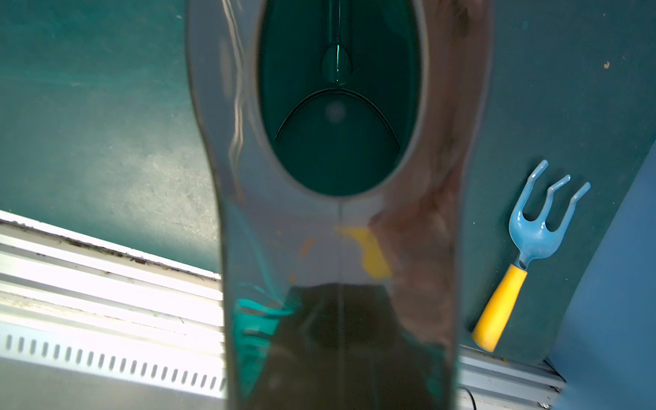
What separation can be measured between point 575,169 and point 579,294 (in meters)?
0.205

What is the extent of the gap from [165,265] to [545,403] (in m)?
0.594

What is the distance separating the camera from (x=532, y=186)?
310 mm

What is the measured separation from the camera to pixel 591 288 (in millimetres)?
385

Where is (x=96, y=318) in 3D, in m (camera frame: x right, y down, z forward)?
(-0.253, 0.115, 0.285)

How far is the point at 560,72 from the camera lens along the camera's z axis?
0.283 metres

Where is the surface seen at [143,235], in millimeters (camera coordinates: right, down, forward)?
(-194, 29, 268)

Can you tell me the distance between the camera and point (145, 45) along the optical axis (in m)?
0.226

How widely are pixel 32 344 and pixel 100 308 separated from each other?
0.254 ft

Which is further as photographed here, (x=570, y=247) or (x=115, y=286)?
(x=570, y=247)

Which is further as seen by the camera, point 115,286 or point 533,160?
point 533,160

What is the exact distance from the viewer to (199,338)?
0.306 m

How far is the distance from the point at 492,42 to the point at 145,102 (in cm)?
36.1

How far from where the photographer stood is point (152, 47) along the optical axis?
0.746 feet

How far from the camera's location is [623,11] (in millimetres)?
276

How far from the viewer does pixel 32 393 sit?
29.5 cm

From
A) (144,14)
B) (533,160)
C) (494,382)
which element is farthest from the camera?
(494,382)

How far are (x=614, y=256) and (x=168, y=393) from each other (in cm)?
61.5

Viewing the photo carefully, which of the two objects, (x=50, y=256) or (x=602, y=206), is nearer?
(x=50, y=256)

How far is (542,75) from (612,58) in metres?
0.093

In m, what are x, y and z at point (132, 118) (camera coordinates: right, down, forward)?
(-0.188, -0.078, 0.239)

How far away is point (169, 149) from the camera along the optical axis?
251 mm

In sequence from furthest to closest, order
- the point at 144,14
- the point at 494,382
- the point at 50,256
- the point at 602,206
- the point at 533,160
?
the point at 494,382 → the point at 602,206 → the point at 533,160 → the point at 50,256 → the point at 144,14
